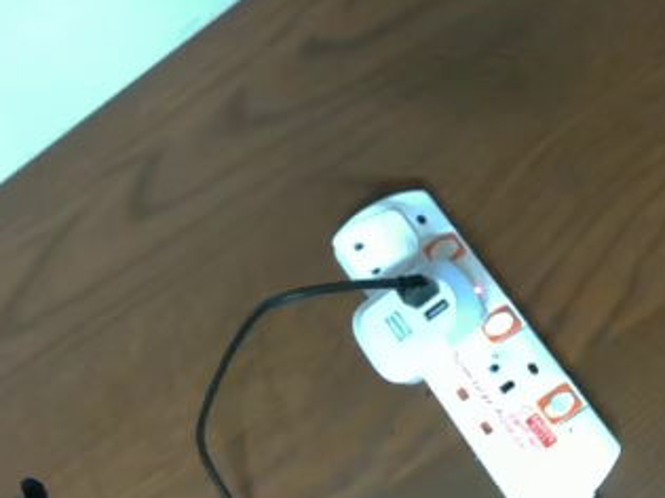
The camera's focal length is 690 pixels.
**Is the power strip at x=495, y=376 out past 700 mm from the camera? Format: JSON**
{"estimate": false}

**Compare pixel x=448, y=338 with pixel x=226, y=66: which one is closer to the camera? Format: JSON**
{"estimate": "pixel x=448, y=338"}

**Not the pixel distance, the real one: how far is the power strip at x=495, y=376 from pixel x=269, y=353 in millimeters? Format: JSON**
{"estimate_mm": 150}

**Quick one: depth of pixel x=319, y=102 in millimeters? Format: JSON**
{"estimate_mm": 485}

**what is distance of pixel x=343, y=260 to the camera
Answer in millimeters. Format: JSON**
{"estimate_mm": 416}

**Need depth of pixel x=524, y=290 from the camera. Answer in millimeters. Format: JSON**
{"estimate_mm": 408}

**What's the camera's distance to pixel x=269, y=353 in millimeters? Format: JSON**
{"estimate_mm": 446}

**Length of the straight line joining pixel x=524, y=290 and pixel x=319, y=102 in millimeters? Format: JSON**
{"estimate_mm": 194}

